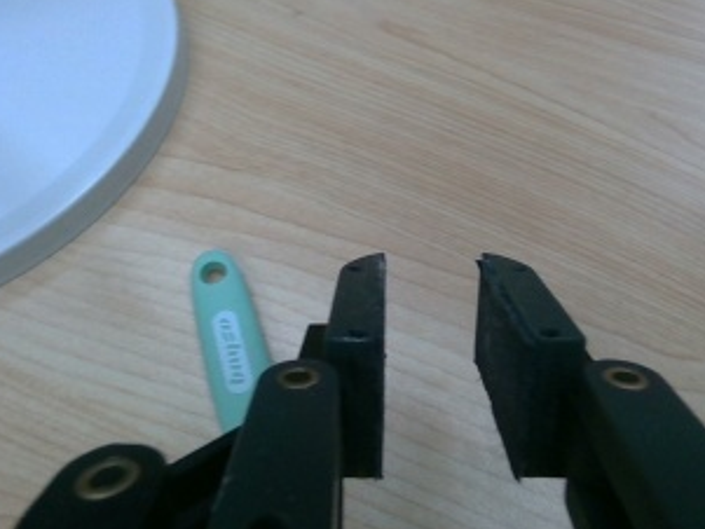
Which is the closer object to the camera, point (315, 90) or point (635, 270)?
point (635, 270)

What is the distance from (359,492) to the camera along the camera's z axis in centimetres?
13.4

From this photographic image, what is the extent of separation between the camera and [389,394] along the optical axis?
0.15 m

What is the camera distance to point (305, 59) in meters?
0.20

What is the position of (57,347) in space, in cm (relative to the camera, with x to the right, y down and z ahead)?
(-8.5, 2.4, 15.3)

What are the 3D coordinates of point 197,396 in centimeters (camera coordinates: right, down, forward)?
(-4.3, 3.7, 14.6)

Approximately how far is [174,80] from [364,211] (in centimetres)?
8.6

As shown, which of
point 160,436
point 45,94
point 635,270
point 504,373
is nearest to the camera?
point 504,373

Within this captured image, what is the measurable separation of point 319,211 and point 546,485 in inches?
4.25

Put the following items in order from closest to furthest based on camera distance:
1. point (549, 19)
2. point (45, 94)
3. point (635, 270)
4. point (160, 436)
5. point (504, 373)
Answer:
point (504, 373) < point (160, 436) < point (635, 270) < point (45, 94) < point (549, 19)

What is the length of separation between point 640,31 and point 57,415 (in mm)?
261

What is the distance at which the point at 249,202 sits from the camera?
0.17 metres

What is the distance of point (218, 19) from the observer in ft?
0.71

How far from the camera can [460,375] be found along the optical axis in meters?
0.15

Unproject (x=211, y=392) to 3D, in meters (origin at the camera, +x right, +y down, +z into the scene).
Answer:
(-0.038, 0.035, 0.143)

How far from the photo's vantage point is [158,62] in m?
0.19

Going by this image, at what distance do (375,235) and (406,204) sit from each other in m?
0.02

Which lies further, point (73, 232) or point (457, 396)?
point (73, 232)

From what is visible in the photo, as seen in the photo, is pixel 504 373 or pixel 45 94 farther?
pixel 45 94

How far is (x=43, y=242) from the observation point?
161 mm

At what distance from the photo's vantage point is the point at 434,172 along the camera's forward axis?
18.1 centimetres

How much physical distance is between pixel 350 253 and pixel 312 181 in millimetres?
31

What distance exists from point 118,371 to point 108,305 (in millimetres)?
21
